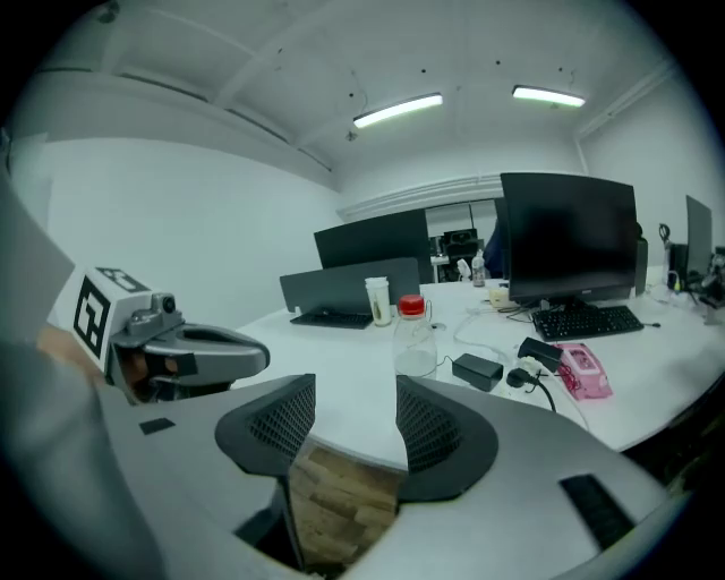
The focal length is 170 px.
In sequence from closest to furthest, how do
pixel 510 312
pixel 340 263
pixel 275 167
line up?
pixel 510 312, pixel 340 263, pixel 275 167

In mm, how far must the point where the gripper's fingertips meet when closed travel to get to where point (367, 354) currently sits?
426

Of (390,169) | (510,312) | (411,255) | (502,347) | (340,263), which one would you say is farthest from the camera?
(390,169)

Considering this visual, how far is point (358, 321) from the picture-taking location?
2.426 ft

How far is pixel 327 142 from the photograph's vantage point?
99.27 inches

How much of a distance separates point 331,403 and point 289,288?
2.543 feet

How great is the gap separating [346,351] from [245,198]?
2029 mm

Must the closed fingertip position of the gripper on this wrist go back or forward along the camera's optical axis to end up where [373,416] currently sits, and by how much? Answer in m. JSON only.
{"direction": "forward", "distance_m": 0.179}

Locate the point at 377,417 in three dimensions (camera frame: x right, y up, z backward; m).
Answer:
(0.031, -0.237, -0.281)

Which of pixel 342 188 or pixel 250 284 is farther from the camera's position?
pixel 342 188

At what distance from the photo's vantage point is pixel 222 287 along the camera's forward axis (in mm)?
1346

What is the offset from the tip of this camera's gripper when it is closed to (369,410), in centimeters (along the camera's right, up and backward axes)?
(2.4, -18.3, -19.4)

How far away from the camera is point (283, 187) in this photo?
6.739 ft

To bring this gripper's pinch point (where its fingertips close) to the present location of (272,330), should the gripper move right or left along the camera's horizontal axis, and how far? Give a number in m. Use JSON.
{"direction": "left", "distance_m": 0.449}

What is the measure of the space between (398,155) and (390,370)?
11.949 feet

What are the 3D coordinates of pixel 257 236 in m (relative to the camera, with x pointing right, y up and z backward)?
(-1.157, 0.622, -1.703)

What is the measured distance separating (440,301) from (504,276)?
1.092 feet

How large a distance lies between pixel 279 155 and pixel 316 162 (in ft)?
3.027

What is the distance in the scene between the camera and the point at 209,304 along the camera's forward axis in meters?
1.223

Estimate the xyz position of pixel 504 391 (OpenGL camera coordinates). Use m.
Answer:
(0.261, -0.181, -0.231)

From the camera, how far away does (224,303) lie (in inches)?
53.36

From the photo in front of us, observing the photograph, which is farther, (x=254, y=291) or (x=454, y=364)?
(x=254, y=291)

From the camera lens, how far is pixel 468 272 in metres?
1.086

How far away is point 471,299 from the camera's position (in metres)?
0.766

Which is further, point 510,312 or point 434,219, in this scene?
point 434,219

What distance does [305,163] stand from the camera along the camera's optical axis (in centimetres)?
245.3

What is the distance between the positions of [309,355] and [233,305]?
1.375m
